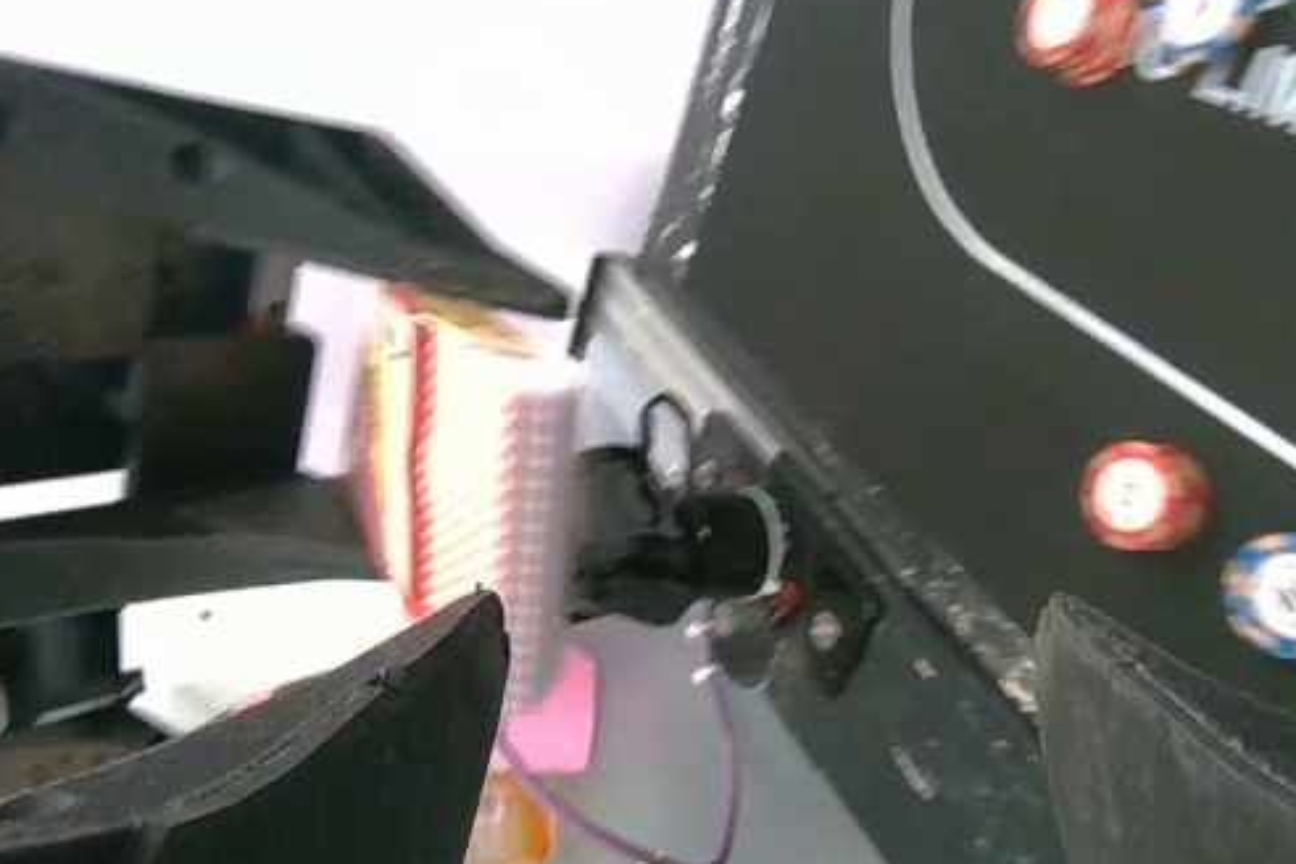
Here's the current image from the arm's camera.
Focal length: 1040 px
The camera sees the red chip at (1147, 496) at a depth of 37.5cm.
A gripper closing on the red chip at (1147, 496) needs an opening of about 4.6cm.
